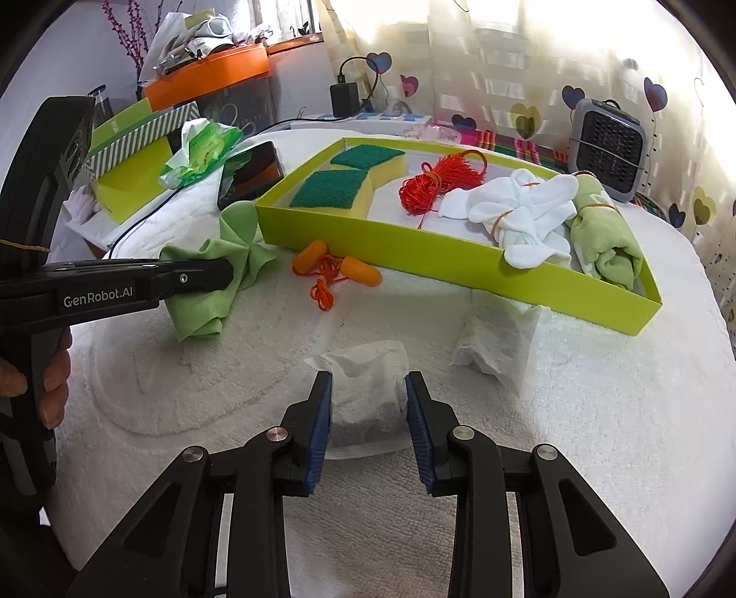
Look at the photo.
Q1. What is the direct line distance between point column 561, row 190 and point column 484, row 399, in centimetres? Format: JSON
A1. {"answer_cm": 13.9}

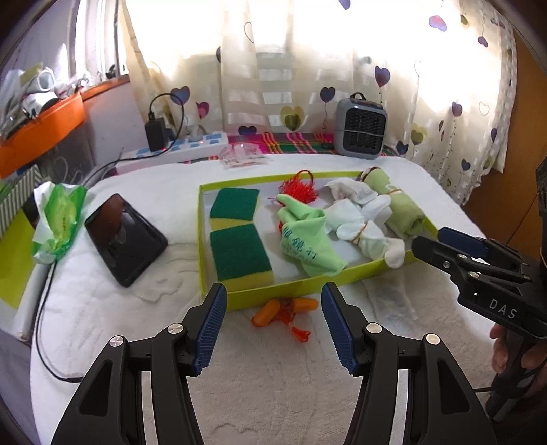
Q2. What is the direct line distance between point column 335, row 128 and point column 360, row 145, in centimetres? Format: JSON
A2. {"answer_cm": 6.5}

